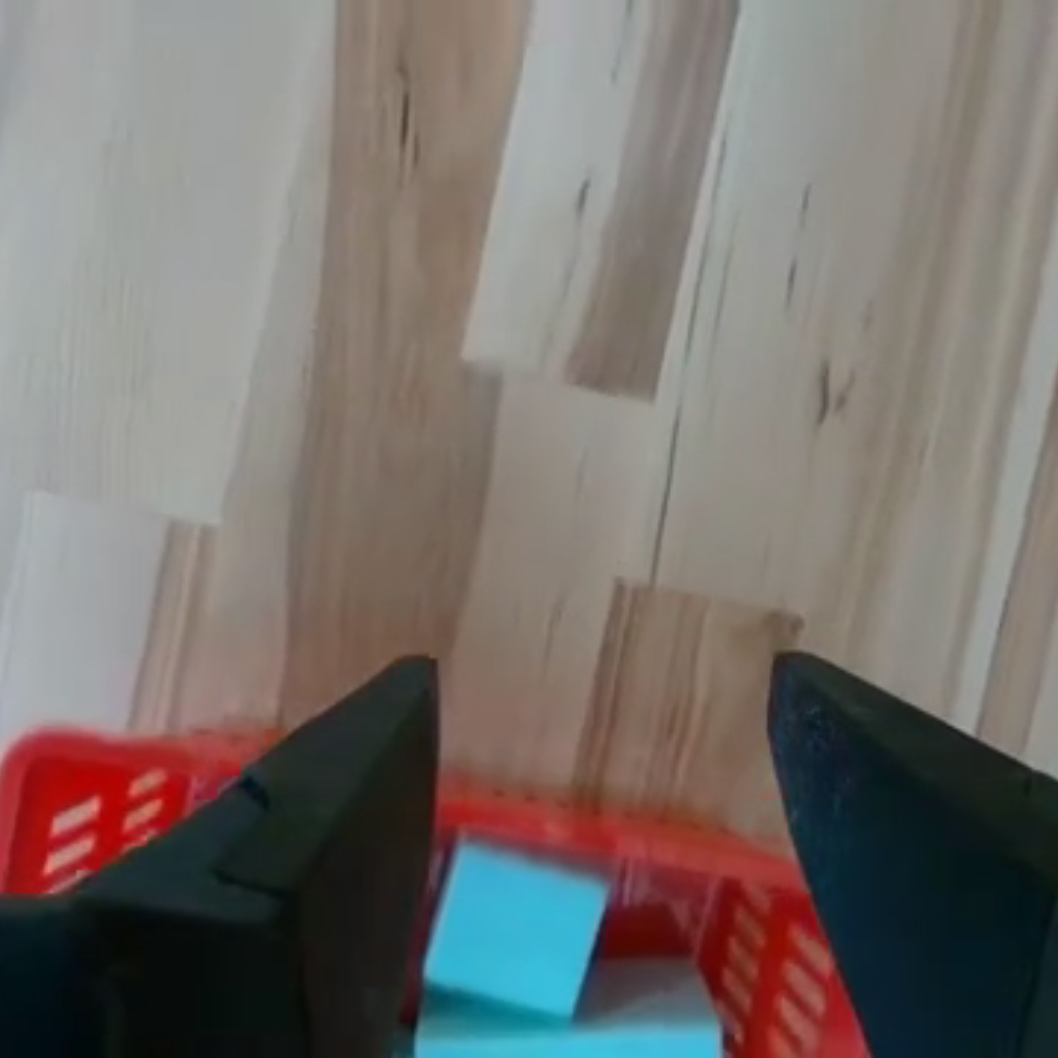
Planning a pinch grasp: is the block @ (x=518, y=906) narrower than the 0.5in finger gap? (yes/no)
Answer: no
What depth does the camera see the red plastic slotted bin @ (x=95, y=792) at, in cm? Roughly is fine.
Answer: about 17cm
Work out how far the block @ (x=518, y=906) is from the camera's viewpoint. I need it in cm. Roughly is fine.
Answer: about 18cm
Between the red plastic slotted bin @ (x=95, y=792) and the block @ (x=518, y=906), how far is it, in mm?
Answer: about 81mm
